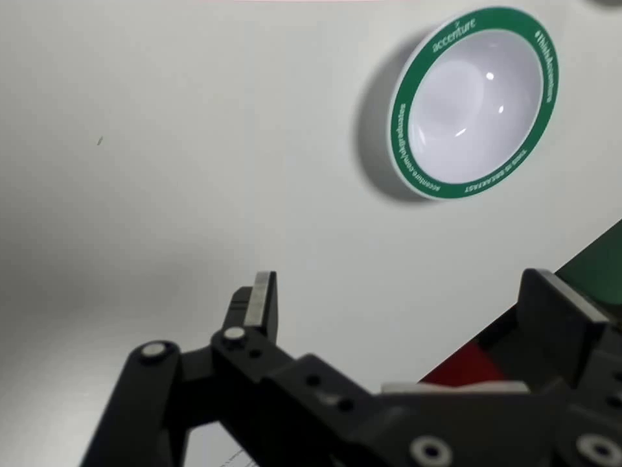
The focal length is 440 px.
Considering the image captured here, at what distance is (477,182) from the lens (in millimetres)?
417

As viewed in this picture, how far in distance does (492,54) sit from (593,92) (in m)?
0.157

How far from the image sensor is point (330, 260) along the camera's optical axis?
476 mm

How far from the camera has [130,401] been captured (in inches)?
3.53

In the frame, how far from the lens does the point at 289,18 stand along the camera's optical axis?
344 millimetres

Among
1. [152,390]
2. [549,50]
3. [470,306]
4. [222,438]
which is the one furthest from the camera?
[470,306]

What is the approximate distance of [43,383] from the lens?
45.3cm

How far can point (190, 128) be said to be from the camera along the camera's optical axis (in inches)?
14.37

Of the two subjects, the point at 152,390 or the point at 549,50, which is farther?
the point at 549,50

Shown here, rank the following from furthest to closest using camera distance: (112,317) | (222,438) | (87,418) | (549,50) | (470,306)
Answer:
(470,306) → (222,438) → (87,418) → (112,317) → (549,50)

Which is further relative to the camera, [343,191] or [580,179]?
[580,179]

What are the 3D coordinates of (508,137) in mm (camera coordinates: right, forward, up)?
(186, 418, 90)

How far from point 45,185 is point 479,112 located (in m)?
0.393

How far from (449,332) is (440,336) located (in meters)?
0.014

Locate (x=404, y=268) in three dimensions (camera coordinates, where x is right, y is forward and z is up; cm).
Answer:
(10.8, 51.3, -4.0)

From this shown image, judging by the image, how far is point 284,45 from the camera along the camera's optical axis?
35.3cm

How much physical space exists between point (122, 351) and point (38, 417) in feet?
0.395

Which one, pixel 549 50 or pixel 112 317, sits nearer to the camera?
pixel 549 50

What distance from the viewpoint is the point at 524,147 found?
414 mm

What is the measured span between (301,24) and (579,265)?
1.658 ft

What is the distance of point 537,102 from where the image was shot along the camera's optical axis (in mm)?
396

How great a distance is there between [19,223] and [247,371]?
35.1 cm

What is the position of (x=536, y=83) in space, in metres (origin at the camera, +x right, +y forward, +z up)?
(0.198, 0.390, 0.131)
